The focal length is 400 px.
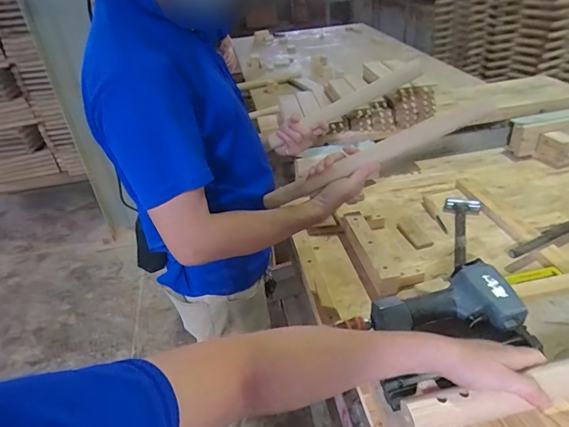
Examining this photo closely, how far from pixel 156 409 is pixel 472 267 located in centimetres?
50.0

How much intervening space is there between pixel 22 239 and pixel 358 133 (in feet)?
6.67

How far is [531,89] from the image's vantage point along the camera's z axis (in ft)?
4.61

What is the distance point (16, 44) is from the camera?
174.4cm

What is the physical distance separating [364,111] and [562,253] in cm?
61.8

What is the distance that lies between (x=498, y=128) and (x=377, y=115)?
485 millimetres

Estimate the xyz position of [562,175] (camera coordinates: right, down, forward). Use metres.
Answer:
(0.808, -0.110, 1.165)

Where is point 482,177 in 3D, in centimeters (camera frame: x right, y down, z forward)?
(59.8, -11.0, 121.3)

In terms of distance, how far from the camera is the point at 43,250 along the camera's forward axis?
222.6cm

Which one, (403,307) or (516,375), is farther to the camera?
(403,307)

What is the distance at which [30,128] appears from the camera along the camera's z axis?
2.22 meters

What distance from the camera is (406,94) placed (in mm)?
1163

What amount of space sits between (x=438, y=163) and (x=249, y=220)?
0.85 metres

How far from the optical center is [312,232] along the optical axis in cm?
105.3

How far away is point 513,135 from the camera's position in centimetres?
126.5

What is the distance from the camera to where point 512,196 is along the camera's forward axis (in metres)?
1.10

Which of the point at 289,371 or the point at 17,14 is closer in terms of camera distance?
the point at 289,371

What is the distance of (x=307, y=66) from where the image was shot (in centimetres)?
223.4

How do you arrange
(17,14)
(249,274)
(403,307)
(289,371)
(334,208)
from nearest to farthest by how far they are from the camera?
(289,371) < (403,307) < (334,208) < (249,274) < (17,14)

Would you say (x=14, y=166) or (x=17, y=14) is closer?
(x=17, y=14)

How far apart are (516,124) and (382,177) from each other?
0.45 meters

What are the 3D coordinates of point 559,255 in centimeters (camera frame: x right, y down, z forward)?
(62.0, 9.5, 90.2)

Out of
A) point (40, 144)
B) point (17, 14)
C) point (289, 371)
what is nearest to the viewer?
point (289, 371)
